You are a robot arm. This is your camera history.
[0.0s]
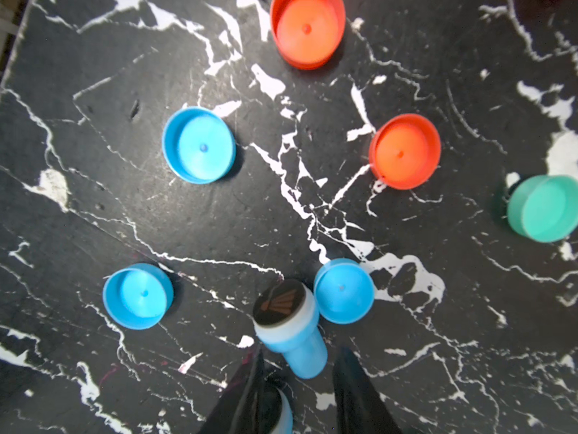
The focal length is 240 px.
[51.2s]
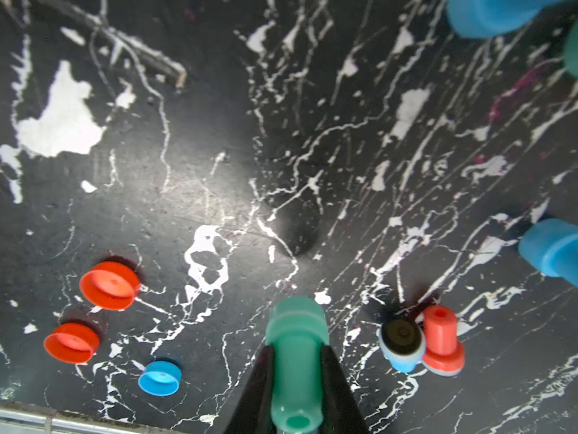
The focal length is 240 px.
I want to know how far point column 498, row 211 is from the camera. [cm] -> 12.3
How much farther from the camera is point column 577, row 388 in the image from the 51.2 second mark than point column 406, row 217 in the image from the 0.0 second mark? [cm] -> 9.5
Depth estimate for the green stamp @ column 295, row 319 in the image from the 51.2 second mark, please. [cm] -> 9.1
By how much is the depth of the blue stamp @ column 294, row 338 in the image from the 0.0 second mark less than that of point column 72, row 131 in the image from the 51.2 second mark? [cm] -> 2.1
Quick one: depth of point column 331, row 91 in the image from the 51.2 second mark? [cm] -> 9.9
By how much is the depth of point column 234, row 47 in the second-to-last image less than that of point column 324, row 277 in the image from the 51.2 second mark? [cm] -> 4.9
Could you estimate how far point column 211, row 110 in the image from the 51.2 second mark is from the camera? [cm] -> 10.3
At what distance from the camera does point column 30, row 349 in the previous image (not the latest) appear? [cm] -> 12.0
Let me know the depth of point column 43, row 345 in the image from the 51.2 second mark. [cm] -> 16.5
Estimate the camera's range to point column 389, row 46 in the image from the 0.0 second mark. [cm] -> 9.2
